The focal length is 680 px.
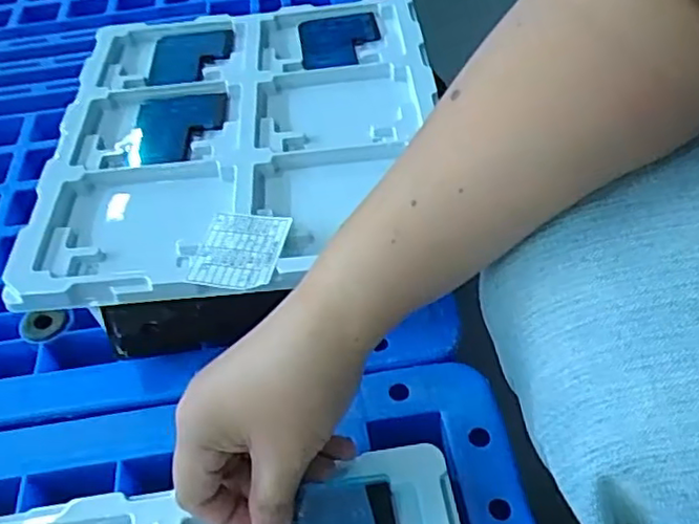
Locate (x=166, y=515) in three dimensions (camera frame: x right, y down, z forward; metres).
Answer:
(-0.090, 0.125, 0.333)

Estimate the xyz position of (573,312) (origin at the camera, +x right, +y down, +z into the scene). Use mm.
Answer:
(89, 20, 268)

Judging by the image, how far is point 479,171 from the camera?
25.6 cm

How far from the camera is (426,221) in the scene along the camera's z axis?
263 millimetres

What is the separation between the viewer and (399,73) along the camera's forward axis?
0.522 metres

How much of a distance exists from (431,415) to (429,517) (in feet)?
0.211

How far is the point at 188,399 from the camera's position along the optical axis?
29.3cm

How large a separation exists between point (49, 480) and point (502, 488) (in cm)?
24.5

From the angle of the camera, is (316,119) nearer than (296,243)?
No

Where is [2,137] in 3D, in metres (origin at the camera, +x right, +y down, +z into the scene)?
(-0.299, -0.107, 0.584)

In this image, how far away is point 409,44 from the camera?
541mm

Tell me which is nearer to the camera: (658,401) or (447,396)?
(658,401)

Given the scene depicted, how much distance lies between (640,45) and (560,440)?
15.5 centimetres

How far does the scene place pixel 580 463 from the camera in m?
0.270

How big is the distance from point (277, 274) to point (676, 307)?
0.215 meters

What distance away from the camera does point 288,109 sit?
0.513 m

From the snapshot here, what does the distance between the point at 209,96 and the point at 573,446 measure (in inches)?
14.97

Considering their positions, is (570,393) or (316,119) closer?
(570,393)

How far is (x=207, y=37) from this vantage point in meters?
0.598

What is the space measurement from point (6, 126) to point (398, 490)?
0.473 m

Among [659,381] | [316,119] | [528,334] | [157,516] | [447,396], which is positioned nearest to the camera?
[659,381]

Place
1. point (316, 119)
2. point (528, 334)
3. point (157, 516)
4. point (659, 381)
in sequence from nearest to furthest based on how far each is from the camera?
1. point (659, 381)
2. point (528, 334)
3. point (157, 516)
4. point (316, 119)

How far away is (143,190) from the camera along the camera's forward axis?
0.460 m
